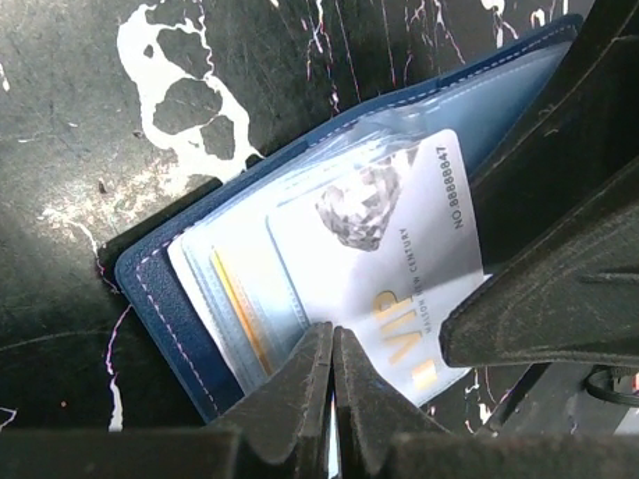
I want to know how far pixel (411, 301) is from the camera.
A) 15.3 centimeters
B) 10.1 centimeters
A) 15.3 centimeters
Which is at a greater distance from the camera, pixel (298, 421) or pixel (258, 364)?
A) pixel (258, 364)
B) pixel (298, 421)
A) pixel (258, 364)
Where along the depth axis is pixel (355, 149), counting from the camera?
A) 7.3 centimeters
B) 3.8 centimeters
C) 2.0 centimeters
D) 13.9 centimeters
D) 13.9 centimeters
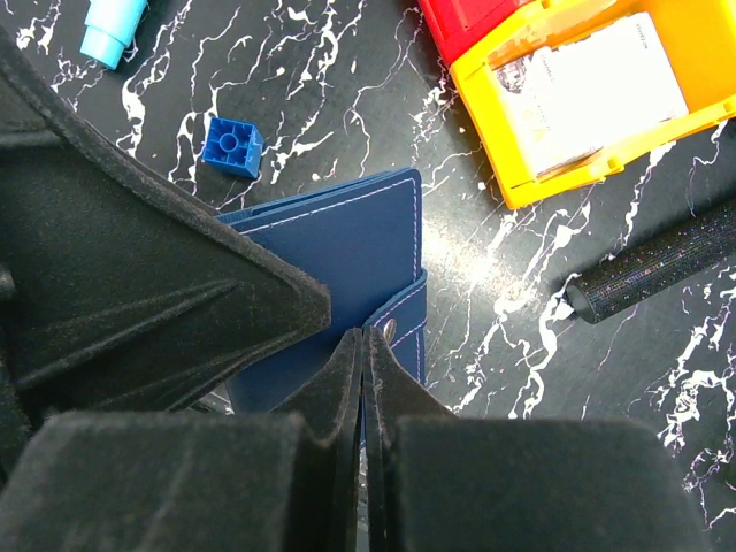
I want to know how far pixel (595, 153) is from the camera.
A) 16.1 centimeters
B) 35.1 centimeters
B) 35.1 centimeters
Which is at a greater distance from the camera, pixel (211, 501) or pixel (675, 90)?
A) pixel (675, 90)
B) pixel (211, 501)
A) pixel (675, 90)
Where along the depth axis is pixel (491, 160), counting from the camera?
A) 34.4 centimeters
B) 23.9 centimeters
A) 34.4 centimeters
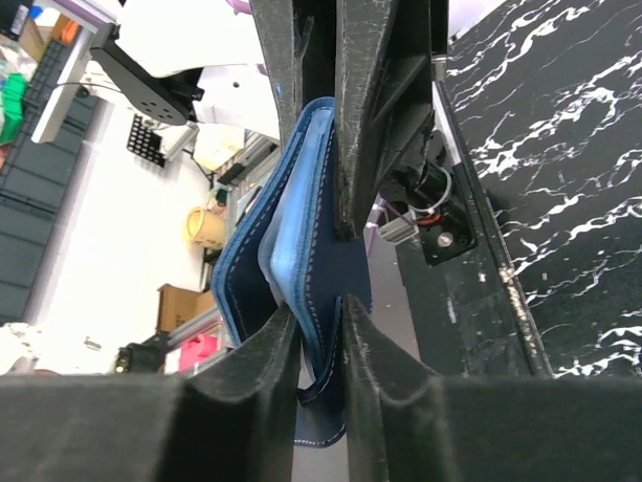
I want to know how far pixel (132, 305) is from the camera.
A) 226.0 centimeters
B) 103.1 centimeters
A) 226.0 centimeters
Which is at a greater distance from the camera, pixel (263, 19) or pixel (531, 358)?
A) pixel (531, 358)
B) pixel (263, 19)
A) pixel (531, 358)
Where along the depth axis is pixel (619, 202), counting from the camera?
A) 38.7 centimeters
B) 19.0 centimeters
A) 38.7 centimeters
